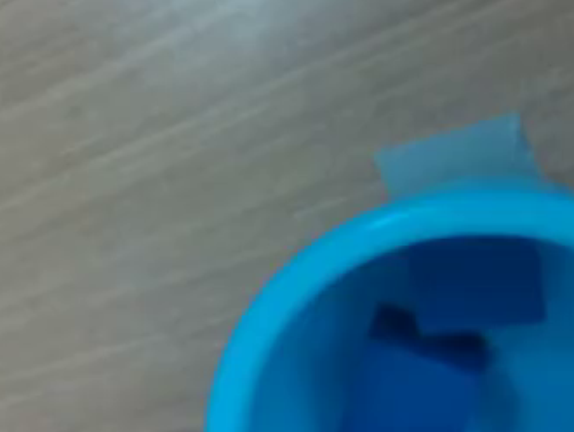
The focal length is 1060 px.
Q1. For this image, determine the depth of the spot at pixel (505, 33).
A1. Approx. 9.4 inches.

Q2. Give me the range from the camera to the spot at pixel (98, 53).
A2. Approx. 10.2 inches.

Q3. From the camera, how far is the spot at pixel (174, 211)?
A3. Approx. 10.3 inches.

Q4. Along the viewing direction, how far away is the spot at pixel (390, 265)?
A4. Approx. 9.5 inches.

Q5. Compute the depth of the spot at pixel (312, 100) in camera coordinates.
A5. Approx. 9.8 inches.

Q6. What's the camera depth reading for the spot at pixel (336, 288)?
A6. Approx. 9.4 inches.

